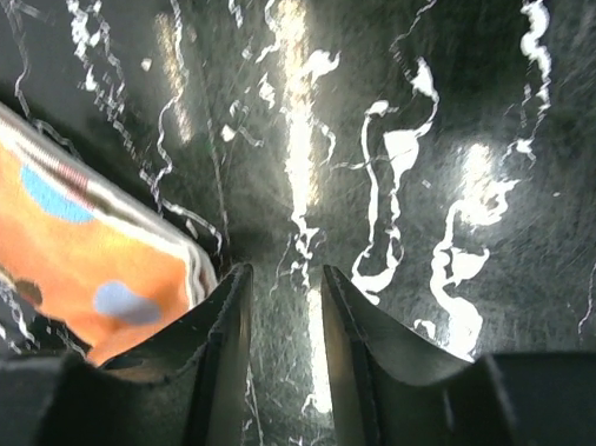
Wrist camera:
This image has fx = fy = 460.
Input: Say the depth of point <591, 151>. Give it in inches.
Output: roughly 6.6 in
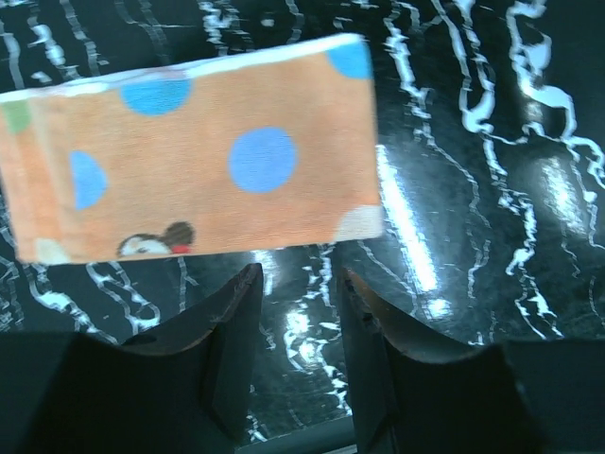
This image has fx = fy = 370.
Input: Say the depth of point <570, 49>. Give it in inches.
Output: roughly 8.9 in
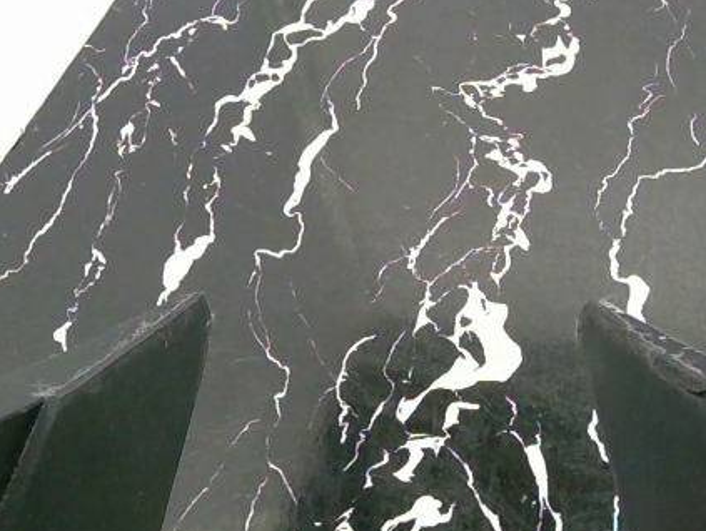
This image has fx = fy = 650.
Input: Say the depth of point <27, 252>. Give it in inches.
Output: roughly 11.3 in
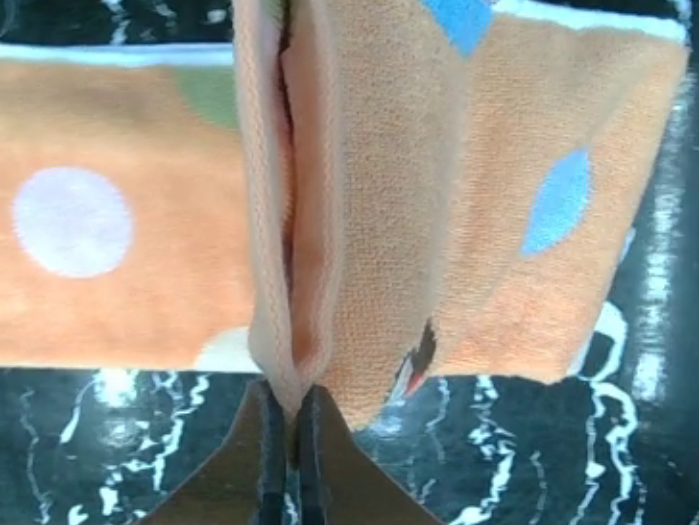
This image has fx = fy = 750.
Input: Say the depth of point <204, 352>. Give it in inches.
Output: roughly 11.8 in
